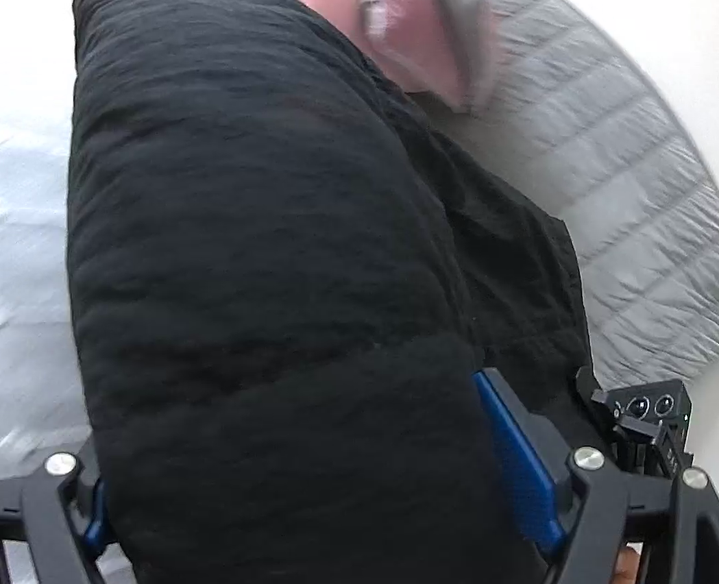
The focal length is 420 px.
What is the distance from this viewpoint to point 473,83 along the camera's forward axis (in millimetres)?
890

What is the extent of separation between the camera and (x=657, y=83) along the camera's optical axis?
87.1cm

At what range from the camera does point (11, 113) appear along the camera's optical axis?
0.701 ft

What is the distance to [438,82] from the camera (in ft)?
2.74

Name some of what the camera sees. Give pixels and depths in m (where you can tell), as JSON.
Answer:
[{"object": "grey quilted garment", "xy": [613, 162], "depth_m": 0.916}, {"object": "bulky black padded garment", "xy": [257, 176]}]

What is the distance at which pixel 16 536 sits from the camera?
6.2cm

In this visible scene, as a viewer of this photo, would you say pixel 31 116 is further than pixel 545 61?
No

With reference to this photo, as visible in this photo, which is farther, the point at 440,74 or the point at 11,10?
the point at 440,74

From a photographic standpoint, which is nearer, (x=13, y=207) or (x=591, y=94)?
(x=13, y=207)

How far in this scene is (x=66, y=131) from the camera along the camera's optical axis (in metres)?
0.25

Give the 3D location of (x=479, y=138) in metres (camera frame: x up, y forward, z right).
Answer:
(0.421, 1.086, 0.340)

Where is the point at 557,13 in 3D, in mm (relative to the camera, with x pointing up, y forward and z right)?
(823, 967, 625)

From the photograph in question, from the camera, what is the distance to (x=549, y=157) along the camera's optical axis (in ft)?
3.26

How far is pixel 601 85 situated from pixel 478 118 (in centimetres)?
38.5

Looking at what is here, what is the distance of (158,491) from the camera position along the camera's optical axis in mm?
78

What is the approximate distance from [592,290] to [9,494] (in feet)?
3.65

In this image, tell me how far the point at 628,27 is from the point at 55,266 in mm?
1452

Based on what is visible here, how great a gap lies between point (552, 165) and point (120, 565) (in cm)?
114.5
